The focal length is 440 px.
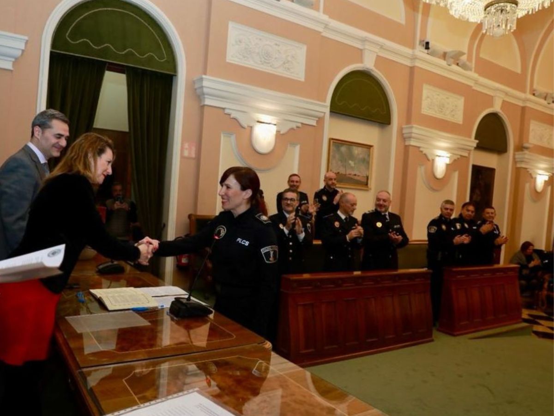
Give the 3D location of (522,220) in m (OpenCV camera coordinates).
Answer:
(5.63, 0.28, 10.05)

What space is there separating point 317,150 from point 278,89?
46.5 inches

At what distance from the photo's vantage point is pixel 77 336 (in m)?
1.67

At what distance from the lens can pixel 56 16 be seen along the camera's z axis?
4539mm

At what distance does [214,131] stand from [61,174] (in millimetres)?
3875

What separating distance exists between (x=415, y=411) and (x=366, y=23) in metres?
6.01

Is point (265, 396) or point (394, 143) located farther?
point (394, 143)

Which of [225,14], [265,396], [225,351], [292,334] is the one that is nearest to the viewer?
[265,396]

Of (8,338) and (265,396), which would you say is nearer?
(265,396)

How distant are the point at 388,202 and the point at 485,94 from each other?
220 inches

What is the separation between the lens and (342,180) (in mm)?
7320

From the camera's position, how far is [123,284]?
2.62 meters

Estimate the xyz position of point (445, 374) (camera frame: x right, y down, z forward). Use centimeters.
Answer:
(145, 143, 377)

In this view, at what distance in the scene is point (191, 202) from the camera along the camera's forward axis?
5598mm

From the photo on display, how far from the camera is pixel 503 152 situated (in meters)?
9.84

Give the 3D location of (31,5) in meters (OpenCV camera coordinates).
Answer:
(-2.50, -2.05, 4.45)

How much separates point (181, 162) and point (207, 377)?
171 inches

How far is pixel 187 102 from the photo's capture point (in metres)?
5.46

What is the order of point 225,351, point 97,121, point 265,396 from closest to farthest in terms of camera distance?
point 265,396 < point 225,351 < point 97,121

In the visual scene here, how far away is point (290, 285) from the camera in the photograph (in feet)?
11.8

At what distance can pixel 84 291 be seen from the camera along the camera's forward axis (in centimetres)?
234

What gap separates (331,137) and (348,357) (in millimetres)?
4127

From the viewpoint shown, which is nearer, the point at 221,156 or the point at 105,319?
the point at 105,319
